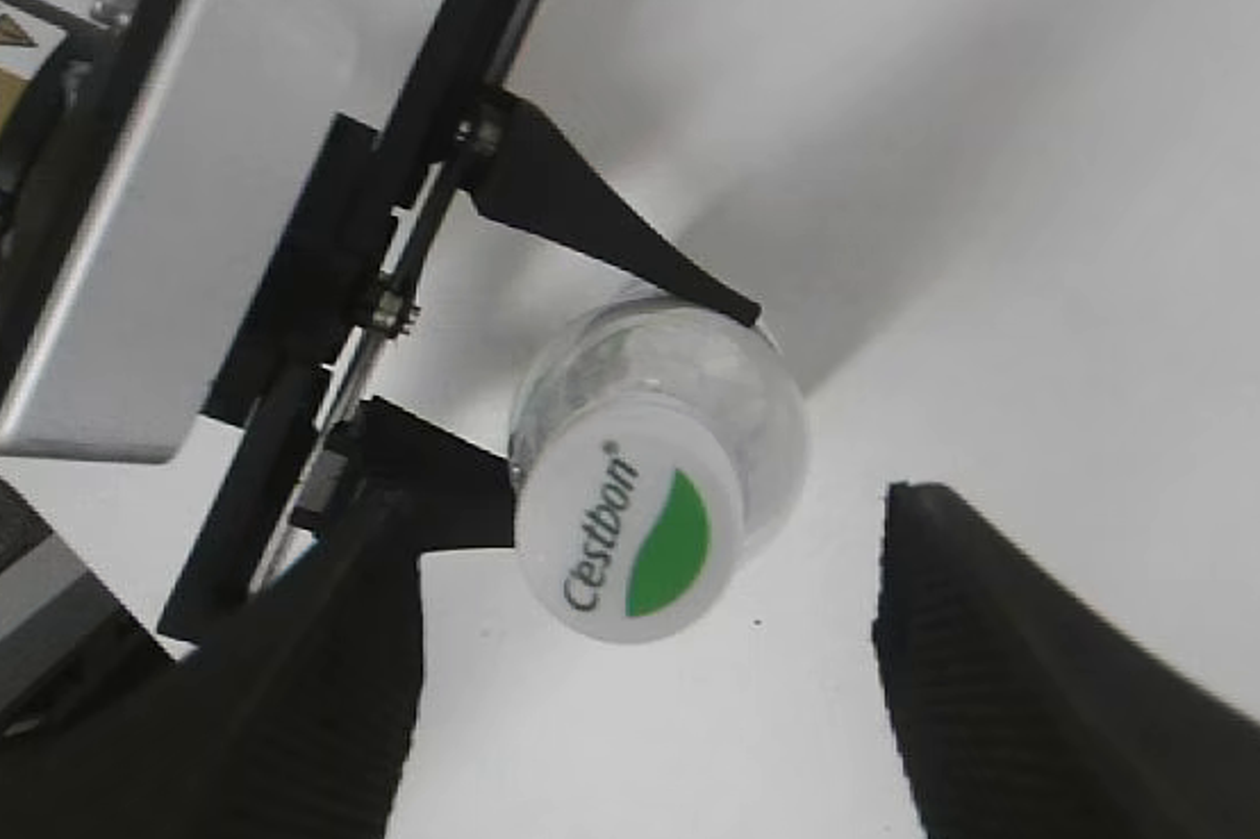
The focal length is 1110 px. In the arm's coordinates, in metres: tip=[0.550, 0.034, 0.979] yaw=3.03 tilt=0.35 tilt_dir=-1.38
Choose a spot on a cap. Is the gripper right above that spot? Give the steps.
Cap: pixel (628, 528)
Going straight down, the gripper lands at: (670, 507)
Gap right in the picture ≈ -0.006 m
Gap up in the picture ≈ -0.003 m
Picture right, in the arm's axes = (cos(yaw), sin(yaw)) = (cos(3.03), sin(3.03)) = (-0.994, 0.111)
Picture up, in the arm's axes = (-sin(yaw), cos(yaw)) = (-0.111, -0.994)
Move = gap right · picture right + gap up · picture up = -0.006 · (-0.994, 0.111) + (-0.003) · (-0.111, -0.994) = (0.006, 0.002) m
Goal = tip + move = (0.550, 0.034) + (0.006, 0.002) = (0.556, 0.036) m
Length of the move = √(0.006² + 0.002²) = 0.006 m
Lined up (within 0.02 m)? 0.006 < 0.02, so yes
